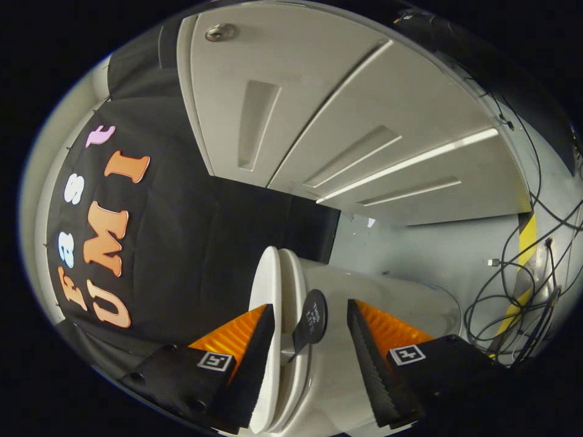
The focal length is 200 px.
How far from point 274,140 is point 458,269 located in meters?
0.483

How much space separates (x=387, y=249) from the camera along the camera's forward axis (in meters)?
0.557

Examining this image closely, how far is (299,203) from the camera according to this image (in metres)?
1.154

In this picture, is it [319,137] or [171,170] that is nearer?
[319,137]

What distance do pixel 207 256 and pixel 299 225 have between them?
56.1cm

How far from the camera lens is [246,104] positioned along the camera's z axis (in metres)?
0.158

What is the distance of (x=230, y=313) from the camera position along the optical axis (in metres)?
1.032

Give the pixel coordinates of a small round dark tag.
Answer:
(311, 318)

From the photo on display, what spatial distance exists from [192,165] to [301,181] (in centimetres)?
84.8

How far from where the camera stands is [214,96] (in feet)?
0.476

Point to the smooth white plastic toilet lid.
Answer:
(265, 286)

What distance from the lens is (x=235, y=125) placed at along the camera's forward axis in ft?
0.663

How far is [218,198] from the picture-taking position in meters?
1.001

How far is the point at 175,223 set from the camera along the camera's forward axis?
922 mm

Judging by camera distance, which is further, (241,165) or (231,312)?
(231,312)

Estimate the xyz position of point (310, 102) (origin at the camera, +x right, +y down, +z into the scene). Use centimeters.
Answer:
(1.3, -11.3, 14.1)

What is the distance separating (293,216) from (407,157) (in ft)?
3.189

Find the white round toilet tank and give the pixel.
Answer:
(394, 297)

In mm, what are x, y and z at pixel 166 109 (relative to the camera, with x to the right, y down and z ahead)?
(-767, -753, 837)

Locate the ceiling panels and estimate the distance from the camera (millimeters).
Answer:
[339, 121], 157 millimeters

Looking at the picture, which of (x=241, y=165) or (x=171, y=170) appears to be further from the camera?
(x=171, y=170)
